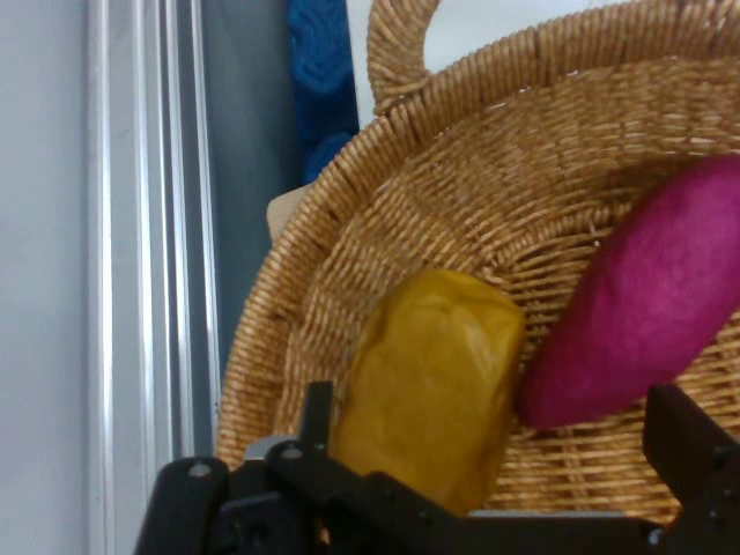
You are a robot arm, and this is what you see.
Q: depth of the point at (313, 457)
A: 5 inches.
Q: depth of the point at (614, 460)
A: 10 inches.
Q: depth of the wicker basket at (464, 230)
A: 11 inches.
